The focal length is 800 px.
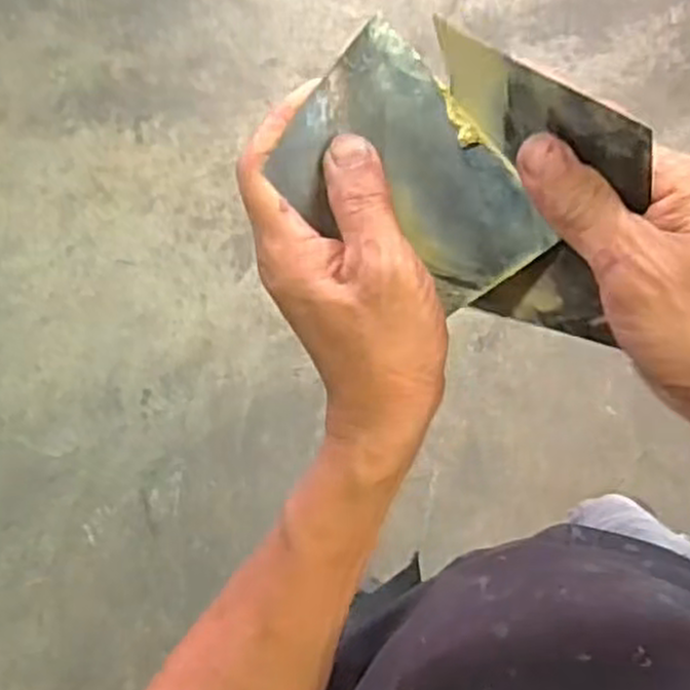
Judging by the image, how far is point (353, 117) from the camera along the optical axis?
1.149 feet

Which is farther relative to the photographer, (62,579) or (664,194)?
(62,579)

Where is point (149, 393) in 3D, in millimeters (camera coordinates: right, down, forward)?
(-362, 92, 1487)

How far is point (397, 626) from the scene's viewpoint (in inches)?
18.21

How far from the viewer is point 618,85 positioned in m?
1.536

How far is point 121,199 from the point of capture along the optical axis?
1.537m

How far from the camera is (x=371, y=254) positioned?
32.1 centimetres

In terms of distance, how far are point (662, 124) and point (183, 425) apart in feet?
3.515

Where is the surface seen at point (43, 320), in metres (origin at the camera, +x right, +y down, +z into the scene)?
(-0.579, -0.044, 1.553)

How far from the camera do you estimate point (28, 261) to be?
1570 mm

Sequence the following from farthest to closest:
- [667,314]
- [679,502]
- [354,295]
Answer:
[679,502], [354,295], [667,314]

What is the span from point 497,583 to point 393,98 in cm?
26.3

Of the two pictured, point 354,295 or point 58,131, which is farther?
point 58,131

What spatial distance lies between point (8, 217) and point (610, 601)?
1.490 m

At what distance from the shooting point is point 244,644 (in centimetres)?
35.1

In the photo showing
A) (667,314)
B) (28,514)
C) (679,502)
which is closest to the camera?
(667,314)

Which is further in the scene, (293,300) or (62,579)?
(62,579)

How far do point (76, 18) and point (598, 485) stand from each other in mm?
1352

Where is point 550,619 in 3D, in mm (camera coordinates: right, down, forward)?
(103, 137, 388)

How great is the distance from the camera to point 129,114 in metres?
1.596

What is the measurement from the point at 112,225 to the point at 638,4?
42.44 inches

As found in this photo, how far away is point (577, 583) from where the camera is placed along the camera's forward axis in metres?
0.415

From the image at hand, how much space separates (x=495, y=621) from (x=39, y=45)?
63.82 inches
